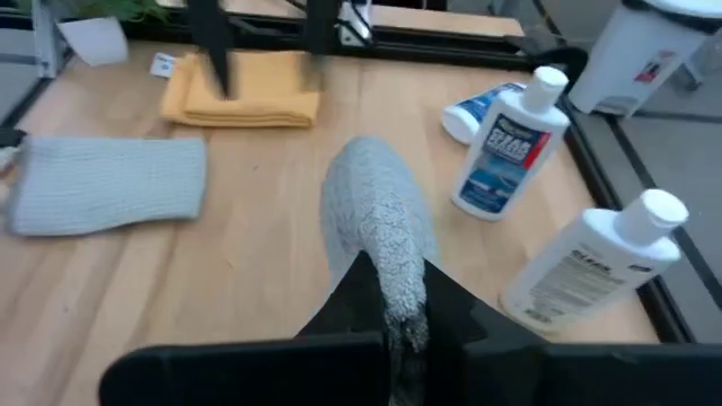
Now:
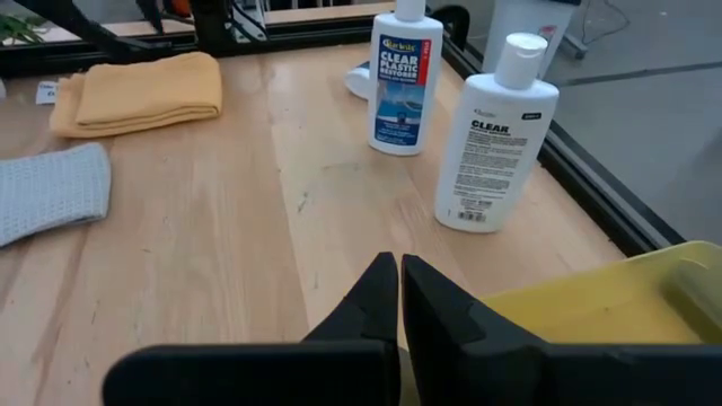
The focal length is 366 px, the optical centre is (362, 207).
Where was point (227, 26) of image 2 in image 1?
[335, 25]
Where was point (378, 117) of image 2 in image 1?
[469, 180]
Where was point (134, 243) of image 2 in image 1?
[218, 252]
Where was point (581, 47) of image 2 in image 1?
[697, 78]
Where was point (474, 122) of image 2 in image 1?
[575, 251]
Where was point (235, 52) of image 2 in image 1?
[337, 52]
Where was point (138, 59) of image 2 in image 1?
[244, 44]
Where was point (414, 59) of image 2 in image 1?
[526, 145]
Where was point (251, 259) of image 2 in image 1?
[318, 299]
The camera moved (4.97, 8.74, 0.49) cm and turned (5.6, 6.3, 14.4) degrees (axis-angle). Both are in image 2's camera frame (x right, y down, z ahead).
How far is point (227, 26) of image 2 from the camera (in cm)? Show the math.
In image 1: (335, 25)
Lens distortion: small
Without the rotation = (335, 25) rotated by (-5.6, -6.3, -14.4) degrees = (257, 81)
Parallax in y = 81 - 26 = 55 px
Pixels from centre = 81 - 207 = -126 px
Depth = (focal length × move down - pixels from centre × move ahead) / parallax = (366 × 8.74 - (-126) × 0.49) / 55 = (3198.84 - (-61.74)) / 55 = 3260.58 / 55 = 59.3 cm
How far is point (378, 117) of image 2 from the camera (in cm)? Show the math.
In image 1: (469, 180)
Lens distortion: small
Without the rotation = (469, 180) rotated by (-5.6, -6.3, -14.4) degrees = (421, 196)
Parallax in y = 196 - 117 = 79 px
Pixels from centre = 196 - 207 = -11 px
Depth = (focal length × move down - pixels from centre × move ahead) / parallax = (366 × 8.74 - (-11) × 0.49) / 79 = (3198.84 - (-5.39)) / 79 = 3204.23 / 79 = 40.6 cm
